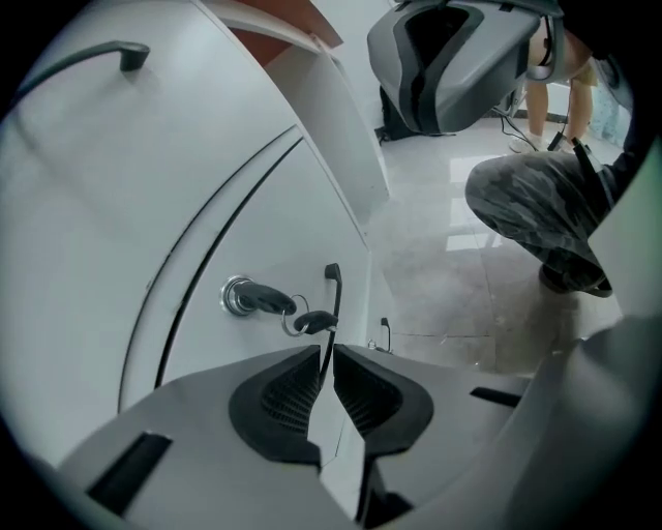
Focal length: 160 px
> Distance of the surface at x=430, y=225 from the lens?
approximately 53.8cm
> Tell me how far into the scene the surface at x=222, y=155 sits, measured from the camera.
approximately 7.2cm
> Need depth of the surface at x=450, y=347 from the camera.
approximately 32.3cm
